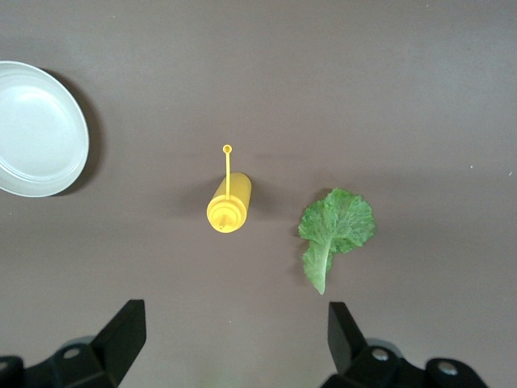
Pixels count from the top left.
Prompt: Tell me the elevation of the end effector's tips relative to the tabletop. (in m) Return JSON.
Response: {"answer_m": 0.350}

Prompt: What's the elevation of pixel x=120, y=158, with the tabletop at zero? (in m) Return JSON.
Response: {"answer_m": 0.000}

